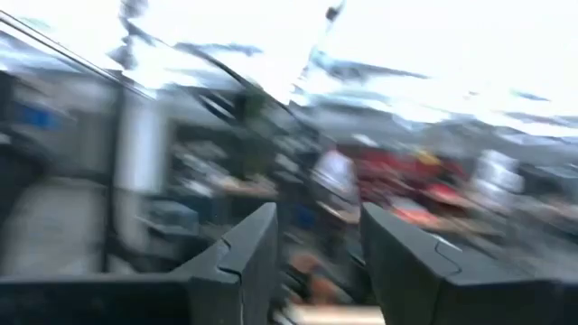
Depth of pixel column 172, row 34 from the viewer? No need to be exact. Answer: 361 cm.
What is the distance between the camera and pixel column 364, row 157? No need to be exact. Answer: 405 cm.
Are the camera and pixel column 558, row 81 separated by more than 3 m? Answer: Yep.
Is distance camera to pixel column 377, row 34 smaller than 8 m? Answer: Yep.
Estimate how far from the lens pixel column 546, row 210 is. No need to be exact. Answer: 359 cm.
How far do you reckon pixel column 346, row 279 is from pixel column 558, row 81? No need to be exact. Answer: 373 cm.
